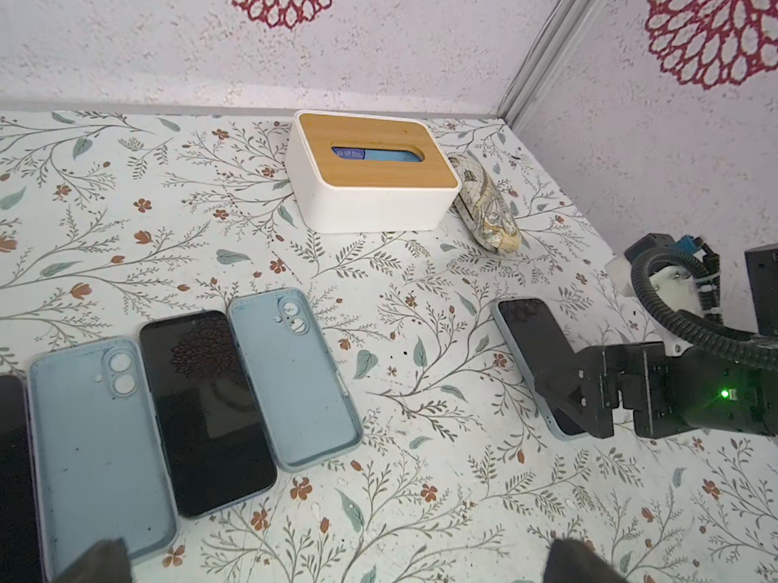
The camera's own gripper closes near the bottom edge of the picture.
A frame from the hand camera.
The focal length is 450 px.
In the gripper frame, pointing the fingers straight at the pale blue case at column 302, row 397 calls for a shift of 1.4 inches to the left and 5.5 inches down.
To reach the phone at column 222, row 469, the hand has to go left.
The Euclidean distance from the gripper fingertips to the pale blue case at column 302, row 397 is 10.9 inches.
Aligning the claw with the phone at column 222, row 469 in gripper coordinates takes 3.4 inches to the left and 5.9 inches down.
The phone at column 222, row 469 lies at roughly 12.5 inches from the camera.
